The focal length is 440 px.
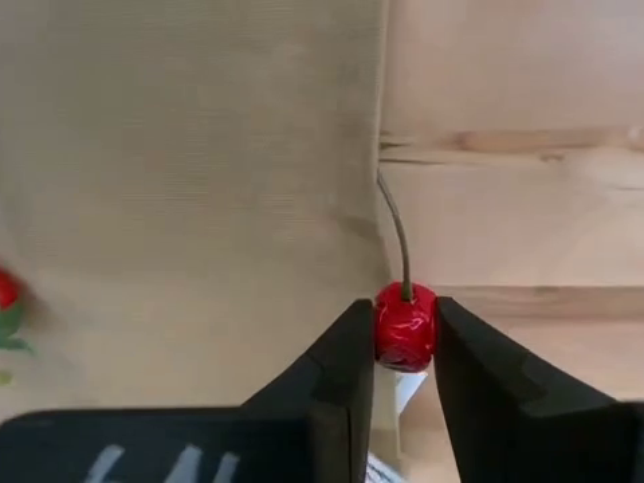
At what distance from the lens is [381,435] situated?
147 millimetres

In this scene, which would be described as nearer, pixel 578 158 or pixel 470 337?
pixel 470 337

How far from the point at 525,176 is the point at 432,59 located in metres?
0.036

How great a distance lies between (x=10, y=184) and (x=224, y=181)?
0.067 metres

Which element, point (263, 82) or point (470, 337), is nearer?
point (470, 337)

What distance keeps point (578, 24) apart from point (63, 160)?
5.33 inches

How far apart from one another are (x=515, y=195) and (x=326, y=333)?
0.060 metres

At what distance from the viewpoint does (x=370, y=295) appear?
0.422 ft

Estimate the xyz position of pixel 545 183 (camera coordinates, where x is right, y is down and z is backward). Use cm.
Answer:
(5.6, -1.5, -10.3)

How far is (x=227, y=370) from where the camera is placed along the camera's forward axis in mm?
157

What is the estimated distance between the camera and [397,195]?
0.370 feet

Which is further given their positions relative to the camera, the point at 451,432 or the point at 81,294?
the point at 81,294

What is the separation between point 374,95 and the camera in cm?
10.2

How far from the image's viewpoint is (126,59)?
0.367 feet

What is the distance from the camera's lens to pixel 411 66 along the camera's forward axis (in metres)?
0.098

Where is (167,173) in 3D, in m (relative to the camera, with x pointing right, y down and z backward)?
(-0.042, -0.019, -0.124)

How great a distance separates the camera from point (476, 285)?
0.392 feet

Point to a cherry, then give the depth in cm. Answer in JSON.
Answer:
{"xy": [404, 324], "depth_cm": 9.6}
